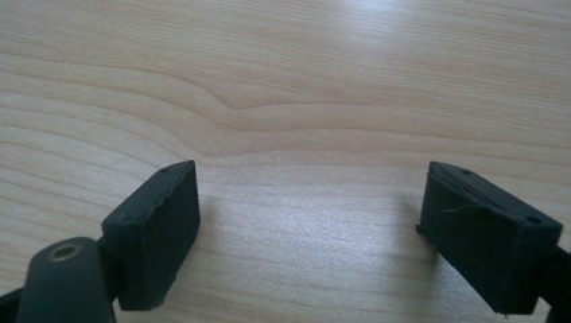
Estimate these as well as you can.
Camera distance of the surface at (419,23)? About 15.4 cm.
Estimate the distance from the camera to the surface at (501,136). About 12.1 cm.
Depth estimate for the surface at (292,81), please. About 13.4 cm.
Tell me the distance from the viewpoint to the surface at (148,288). About 6.3 cm.
